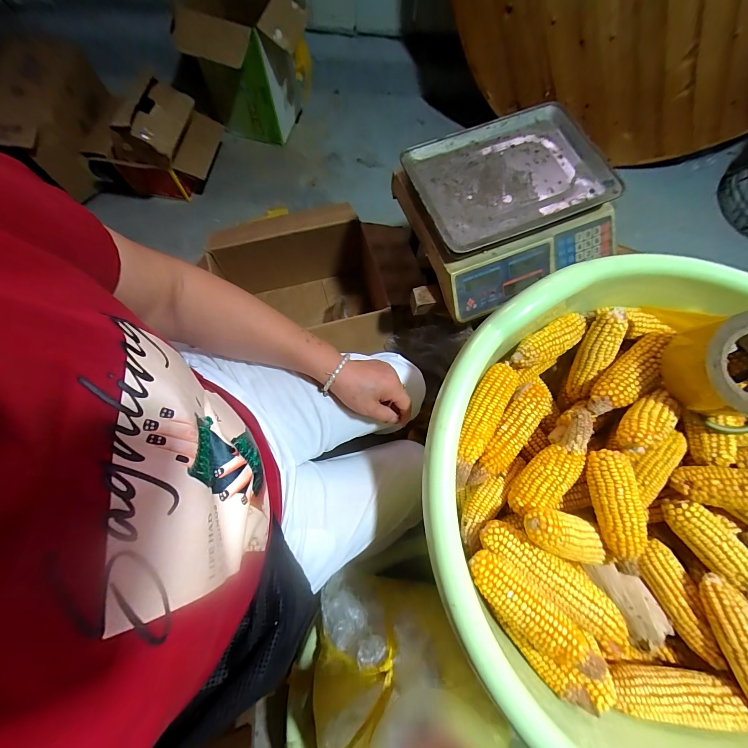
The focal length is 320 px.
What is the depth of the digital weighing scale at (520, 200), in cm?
57.7
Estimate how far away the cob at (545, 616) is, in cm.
33.4
